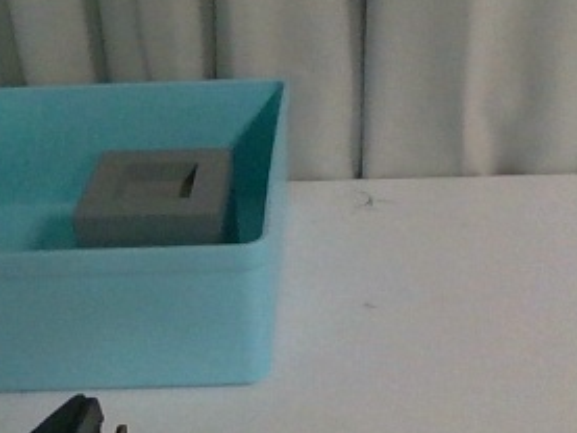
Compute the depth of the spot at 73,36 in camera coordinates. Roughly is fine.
The spot at 73,36 appears at a camera distance of 64 cm.
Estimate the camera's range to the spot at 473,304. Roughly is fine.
Along the camera's viewing axis, the spot at 473,304 is 54 cm out.
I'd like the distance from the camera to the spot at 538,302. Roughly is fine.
The distance between the lens and the spot at 538,302 is 54 cm.
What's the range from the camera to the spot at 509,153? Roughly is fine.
By my estimate, the spot at 509,153 is 69 cm from the camera.
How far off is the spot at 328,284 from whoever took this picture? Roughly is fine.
The spot at 328,284 appears at a camera distance of 57 cm.
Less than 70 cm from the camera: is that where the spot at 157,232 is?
yes
